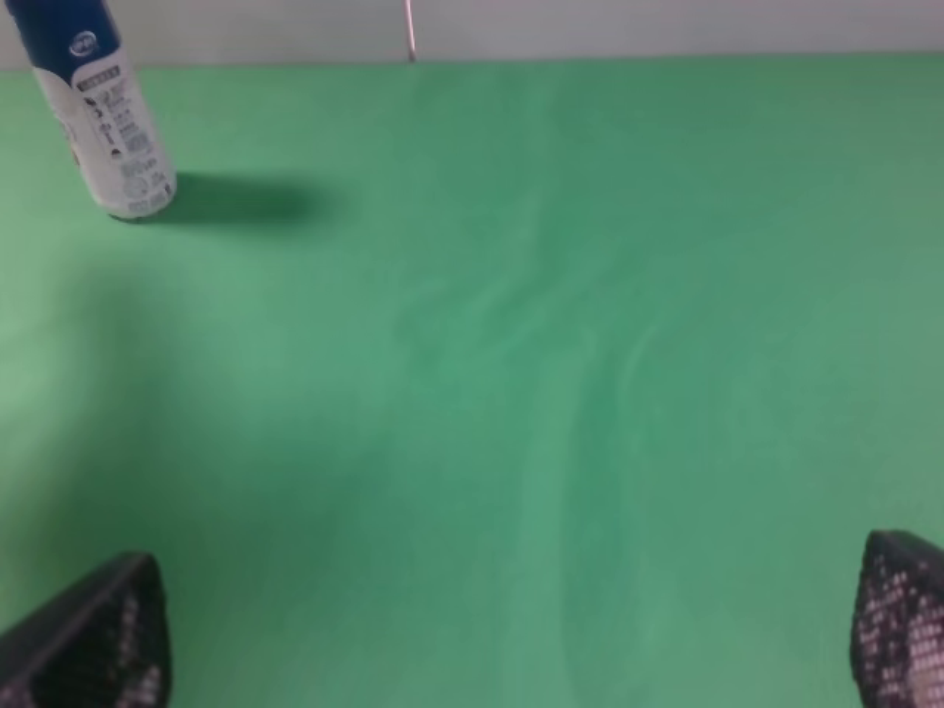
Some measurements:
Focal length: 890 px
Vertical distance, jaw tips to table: 23.9 centimeters
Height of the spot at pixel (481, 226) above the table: 0.0 centimeters
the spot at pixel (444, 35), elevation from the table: 2.0 centimeters
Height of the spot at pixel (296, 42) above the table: 1.7 centimeters
